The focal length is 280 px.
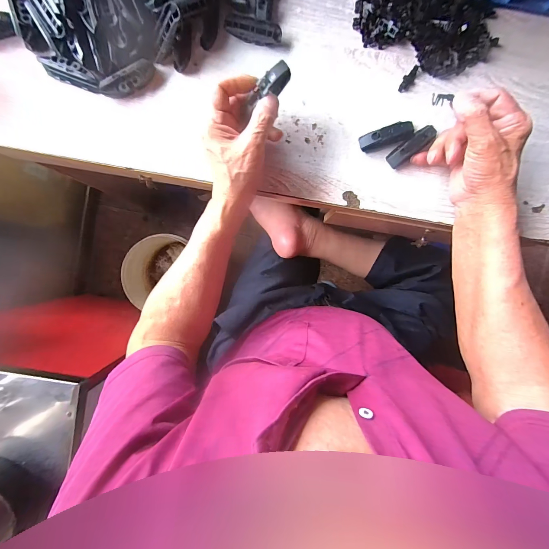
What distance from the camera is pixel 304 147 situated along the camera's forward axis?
1.207 ft

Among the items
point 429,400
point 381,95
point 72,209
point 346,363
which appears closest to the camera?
point 429,400

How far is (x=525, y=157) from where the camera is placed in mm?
361

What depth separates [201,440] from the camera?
0.21 m

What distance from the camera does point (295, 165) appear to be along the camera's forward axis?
0.37 metres

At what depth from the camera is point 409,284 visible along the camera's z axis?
54.5cm

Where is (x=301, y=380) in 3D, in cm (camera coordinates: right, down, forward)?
(2.5, 9.7, 25.3)

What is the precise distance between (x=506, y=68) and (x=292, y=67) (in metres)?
0.28

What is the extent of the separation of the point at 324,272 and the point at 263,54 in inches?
35.12

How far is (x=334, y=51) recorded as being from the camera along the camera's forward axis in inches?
14.26

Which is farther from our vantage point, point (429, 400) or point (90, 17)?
point (90, 17)

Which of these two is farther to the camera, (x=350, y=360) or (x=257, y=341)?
(x=257, y=341)

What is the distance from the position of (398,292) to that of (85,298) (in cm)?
106.8

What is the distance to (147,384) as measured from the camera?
28.4 cm

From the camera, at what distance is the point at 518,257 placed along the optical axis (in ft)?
0.95

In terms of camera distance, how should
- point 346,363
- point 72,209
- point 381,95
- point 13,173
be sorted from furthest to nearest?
1. point 72,209
2. point 13,173
3. point 381,95
4. point 346,363

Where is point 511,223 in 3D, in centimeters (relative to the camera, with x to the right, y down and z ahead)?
(25.3, -5.4, 29.1)

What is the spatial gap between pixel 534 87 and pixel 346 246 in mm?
336

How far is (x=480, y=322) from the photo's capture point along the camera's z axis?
1.017 ft

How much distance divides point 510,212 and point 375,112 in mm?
204

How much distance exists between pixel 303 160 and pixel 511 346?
1.052 feet

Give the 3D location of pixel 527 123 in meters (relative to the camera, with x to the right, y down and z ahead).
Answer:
(0.263, -0.156, 0.283)

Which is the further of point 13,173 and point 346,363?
point 13,173
